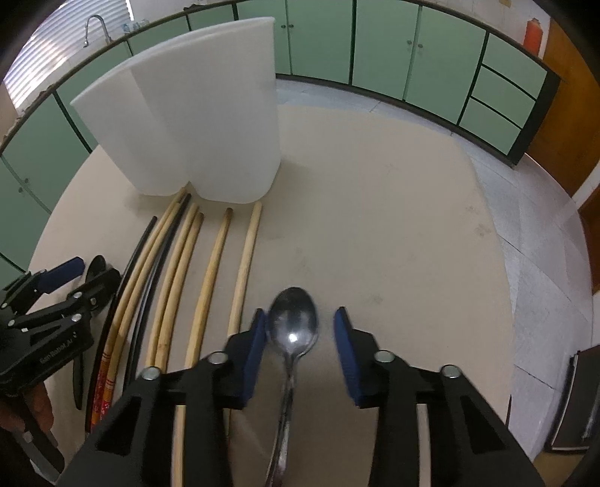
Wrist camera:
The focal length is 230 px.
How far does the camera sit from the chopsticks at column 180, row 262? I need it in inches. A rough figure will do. roughly 6in
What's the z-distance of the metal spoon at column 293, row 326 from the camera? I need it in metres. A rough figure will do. roughly 0.12m
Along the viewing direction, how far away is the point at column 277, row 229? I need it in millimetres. roughly 151mm
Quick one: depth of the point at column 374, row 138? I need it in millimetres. roughly 194mm
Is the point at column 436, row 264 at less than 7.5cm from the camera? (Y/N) N
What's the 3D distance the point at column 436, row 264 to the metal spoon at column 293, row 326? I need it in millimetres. roughly 100mm
